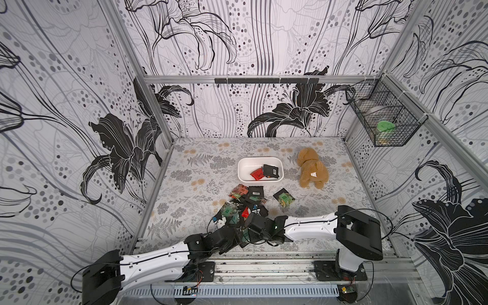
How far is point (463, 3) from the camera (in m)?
0.594
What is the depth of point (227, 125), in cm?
120.3
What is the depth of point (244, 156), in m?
1.150
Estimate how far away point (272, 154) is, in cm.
115.9
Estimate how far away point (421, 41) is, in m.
0.738
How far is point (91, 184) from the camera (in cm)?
65.8
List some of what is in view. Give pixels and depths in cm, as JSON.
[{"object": "black barcode tea bag", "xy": [256, 193], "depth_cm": 95.1}, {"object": "green tea bag", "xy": [229, 210], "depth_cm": 91.7}, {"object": "red black tea bag", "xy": [240, 190], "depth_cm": 96.8}, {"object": "brown teddy bear", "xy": [311, 169], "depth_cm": 91.9}, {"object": "green lid cup", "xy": [384, 131], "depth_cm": 72.9}, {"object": "black wire basket", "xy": [390, 118], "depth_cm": 91.3}]
